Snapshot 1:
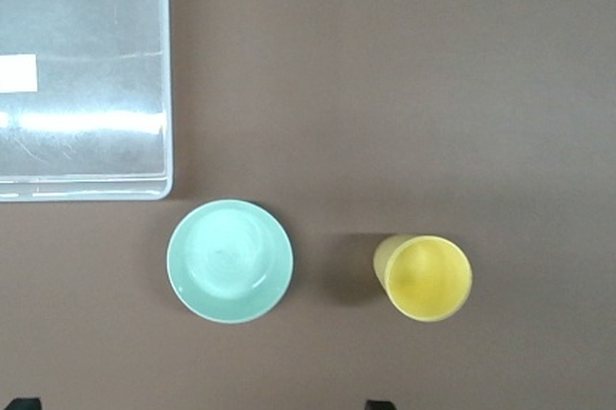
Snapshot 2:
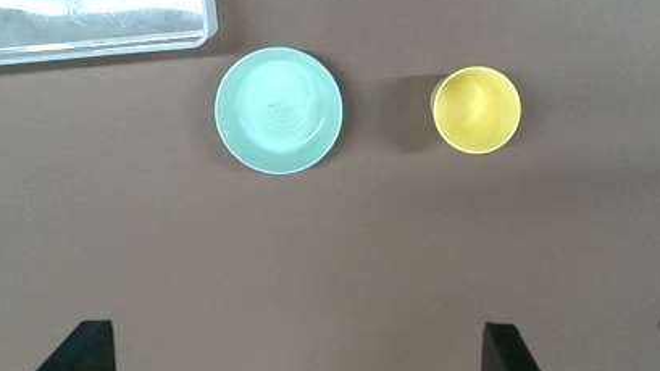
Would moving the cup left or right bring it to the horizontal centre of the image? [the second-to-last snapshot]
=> left
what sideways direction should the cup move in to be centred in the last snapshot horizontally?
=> left
